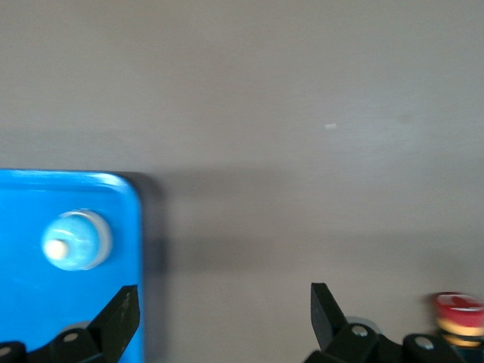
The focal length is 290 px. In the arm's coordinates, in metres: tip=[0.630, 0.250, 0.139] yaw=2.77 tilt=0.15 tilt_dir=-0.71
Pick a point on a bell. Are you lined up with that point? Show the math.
Bell: pixel (75, 240)
Spot straight below the gripper: (251, 230)
Gap right in the image ≈ -0.171 m
Gap up in the image ≈ -0.003 m
Image right, in the arm's axes = (cos(yaw), sin(yaw)) = (cos(2.77), sin(2.77)) = (-0.932, 0.363)
Image up, in the arm's axes = (-sin(yaw), cos(yaw)) = (-0.363, -0.932)
Move = gap right × image right + gap up × image up = -0.171 × (-0.932, 0.363) + (-0.003) × (-0.363, -0.932) = (0.160, -0.059) m
New position = tip + move = (0.630, 0.250) + (0.160, -0.059) = (0.790, 0.191) m
Distance to move = √(0.160² + (-0.059)²) = 0.171 m
Lined up (within 0.02 m)? 0.171 ≥ 0.02, so no
